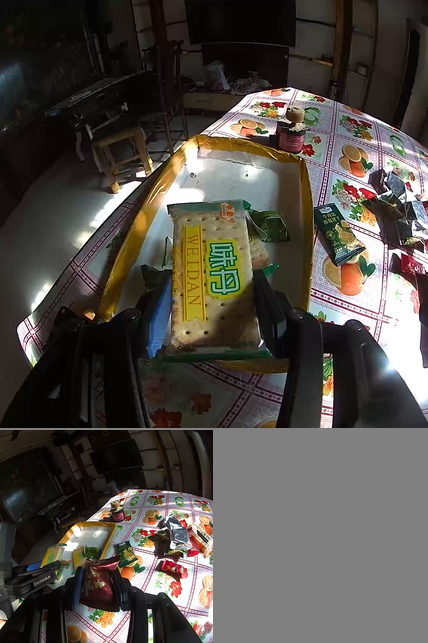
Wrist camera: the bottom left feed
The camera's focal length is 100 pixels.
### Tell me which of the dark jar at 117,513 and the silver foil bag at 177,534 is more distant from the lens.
That would be the dark jar.

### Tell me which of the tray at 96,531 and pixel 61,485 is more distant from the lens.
That would be pixel 61,485.

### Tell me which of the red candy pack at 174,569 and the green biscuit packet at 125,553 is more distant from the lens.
That would be the green biscuit packet.

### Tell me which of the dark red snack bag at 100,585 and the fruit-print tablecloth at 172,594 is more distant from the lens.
That would be the fruit-print tablecloth.

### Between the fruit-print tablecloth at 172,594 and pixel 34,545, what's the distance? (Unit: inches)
It's about 123.1 in.

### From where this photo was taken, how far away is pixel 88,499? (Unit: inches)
Its depth is about 62.0 in.

